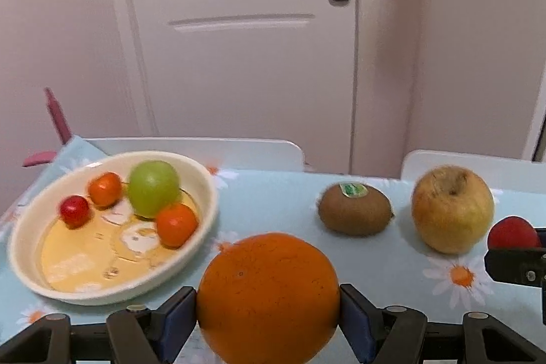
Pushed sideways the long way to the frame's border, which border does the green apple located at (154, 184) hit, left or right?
right
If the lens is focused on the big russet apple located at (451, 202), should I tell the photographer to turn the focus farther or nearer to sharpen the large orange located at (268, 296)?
nearer
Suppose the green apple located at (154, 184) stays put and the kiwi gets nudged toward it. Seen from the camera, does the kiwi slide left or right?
left
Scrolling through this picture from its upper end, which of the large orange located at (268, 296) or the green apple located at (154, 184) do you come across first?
the green apple
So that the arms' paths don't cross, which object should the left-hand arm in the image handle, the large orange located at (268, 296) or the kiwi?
the large orange
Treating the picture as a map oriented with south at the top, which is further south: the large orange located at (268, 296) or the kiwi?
the kiwi
